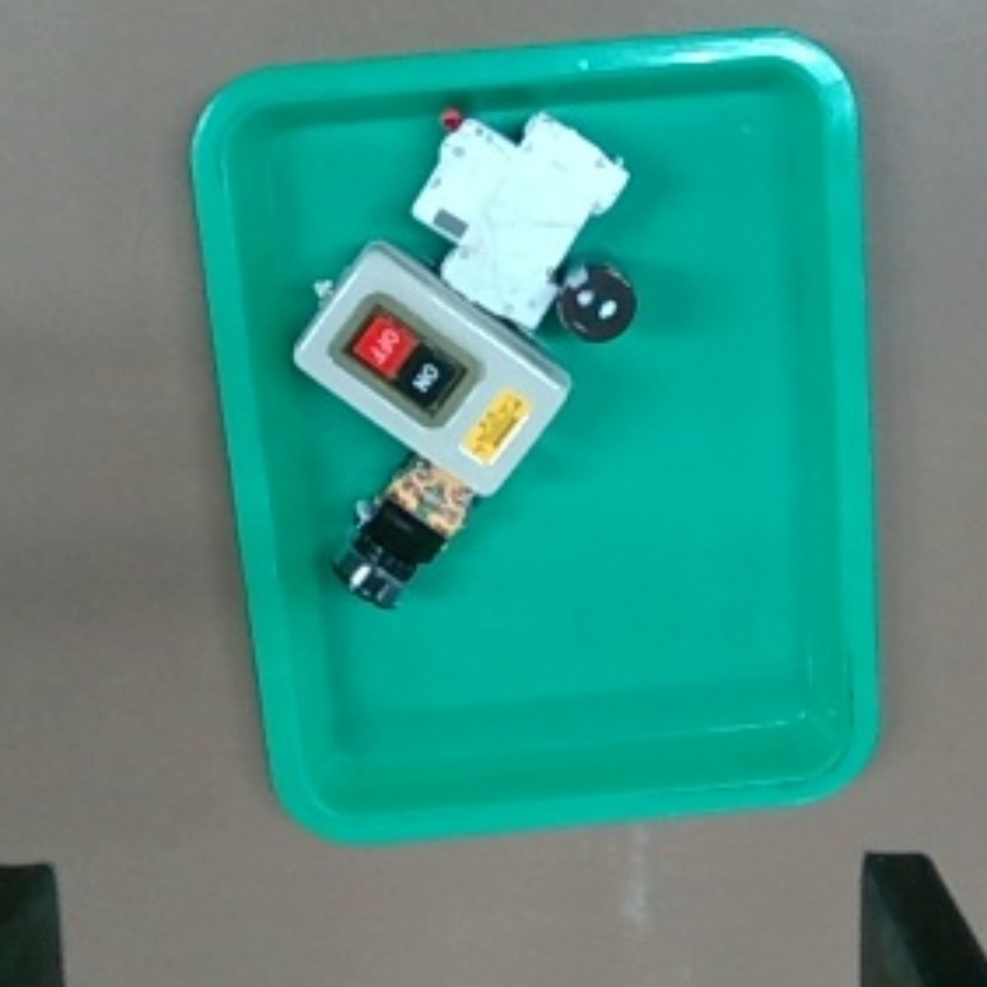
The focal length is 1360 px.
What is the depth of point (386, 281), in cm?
51.8
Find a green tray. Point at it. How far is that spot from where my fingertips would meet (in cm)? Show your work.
Where the fingertips would meet: at (468, 884), depth ≈ 16.4 cm
Green tray: at (638, 638), depth ≈ 60.5 cm
Forward = object depth − fingertip depth = 60.5 − 16.4 = 44.1 cm
Right of the fingertips ≈ 4.8 cm
Down from the fingertips ≈ 5.7 cm
Straight-line distance = √(forward² + right² + down²) = √(44.1² + 4.8² + 5.7²) = 44.7 cm
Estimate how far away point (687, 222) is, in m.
0.567
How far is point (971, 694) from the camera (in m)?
0.619
